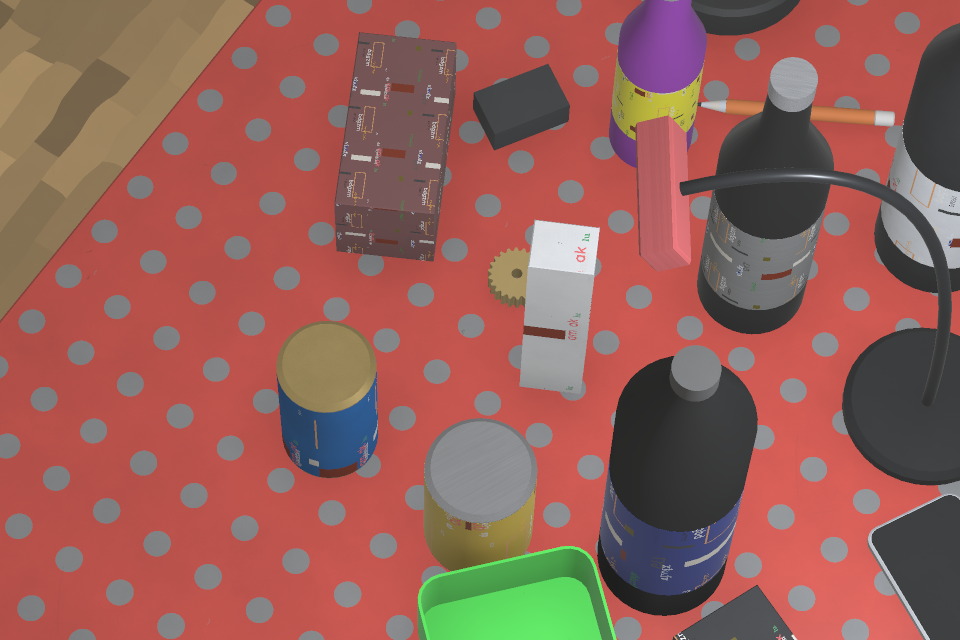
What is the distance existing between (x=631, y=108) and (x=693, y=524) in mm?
355

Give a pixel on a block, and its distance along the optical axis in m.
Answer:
(521, 107), 2.423 m

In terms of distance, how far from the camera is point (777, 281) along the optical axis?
7.558ft

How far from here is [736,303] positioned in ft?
7.676

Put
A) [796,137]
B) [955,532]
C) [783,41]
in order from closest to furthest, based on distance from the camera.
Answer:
[796,137] < [955,532] < [783,41]

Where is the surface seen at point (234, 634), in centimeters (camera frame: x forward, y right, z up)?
(227.8, -16.5, -21.1)

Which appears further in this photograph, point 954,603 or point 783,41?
point 783,41

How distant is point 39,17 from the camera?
3.275m

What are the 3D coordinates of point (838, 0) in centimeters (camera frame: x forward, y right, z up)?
(249.4, 26.4, 23.5)

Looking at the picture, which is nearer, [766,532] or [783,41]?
[766,532]

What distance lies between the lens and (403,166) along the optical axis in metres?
2.344

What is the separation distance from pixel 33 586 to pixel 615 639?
1.303 feet

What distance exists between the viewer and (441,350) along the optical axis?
2369 mm

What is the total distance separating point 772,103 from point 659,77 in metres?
0.185

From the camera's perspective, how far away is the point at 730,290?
2.327 meters

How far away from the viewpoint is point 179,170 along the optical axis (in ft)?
7.955

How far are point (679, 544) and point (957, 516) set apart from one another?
0.247m

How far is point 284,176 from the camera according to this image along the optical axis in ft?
7.954
